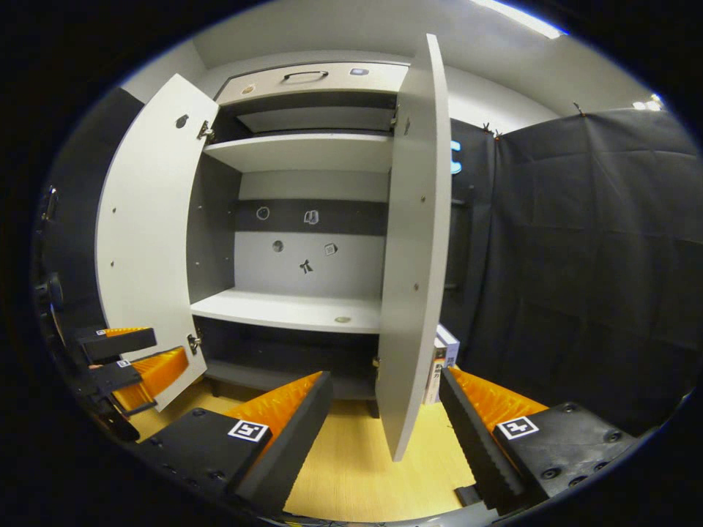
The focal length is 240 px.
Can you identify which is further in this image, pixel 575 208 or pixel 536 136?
pixel 536 136

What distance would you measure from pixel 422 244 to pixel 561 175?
100.1cm

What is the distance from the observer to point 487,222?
1.053 metres

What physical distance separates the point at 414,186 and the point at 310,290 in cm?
53.4

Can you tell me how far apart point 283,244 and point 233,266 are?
0.643 feet

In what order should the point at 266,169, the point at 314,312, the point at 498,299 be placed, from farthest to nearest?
the point at 498,299
the point at 266,169
the point at 314,312

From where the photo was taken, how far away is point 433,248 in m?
0.191

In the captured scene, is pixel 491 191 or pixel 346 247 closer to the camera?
pixel 346 247

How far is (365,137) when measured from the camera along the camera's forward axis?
17.22 inches

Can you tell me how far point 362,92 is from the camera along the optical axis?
0.413 metres

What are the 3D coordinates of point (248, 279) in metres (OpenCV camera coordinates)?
(-0.338, 0.055, 0.712)

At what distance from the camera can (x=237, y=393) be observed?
596mm

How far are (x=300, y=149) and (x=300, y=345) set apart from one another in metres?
0.667

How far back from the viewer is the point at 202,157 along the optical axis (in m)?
0.444

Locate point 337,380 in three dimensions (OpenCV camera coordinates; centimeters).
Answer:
(-4.8, 36.0, 56.3)

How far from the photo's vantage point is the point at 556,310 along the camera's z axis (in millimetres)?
656

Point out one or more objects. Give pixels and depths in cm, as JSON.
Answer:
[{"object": "small box", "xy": [440, 363], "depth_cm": 56.5}]

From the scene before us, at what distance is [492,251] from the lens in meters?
1.044
